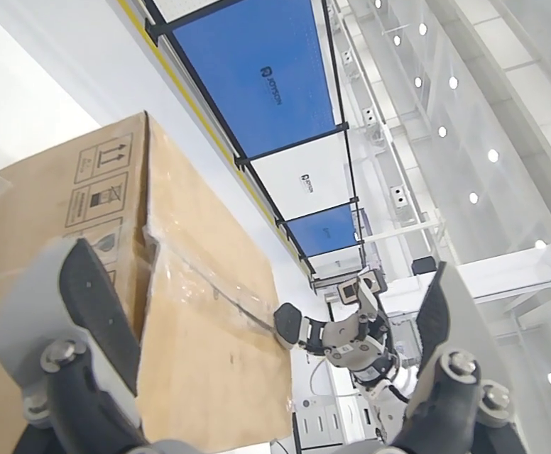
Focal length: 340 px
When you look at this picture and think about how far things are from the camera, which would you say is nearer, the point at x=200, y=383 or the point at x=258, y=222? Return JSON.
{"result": "point at x=200, y=383"}

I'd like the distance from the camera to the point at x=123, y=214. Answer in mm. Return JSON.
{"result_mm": 217}

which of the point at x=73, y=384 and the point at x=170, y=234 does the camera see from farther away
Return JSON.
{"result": "point at x=170, y=234"}

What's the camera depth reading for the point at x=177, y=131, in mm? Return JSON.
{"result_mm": 2227}

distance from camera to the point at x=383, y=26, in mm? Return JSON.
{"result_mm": 6770}

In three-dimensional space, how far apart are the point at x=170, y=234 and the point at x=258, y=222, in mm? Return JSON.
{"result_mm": 3332}

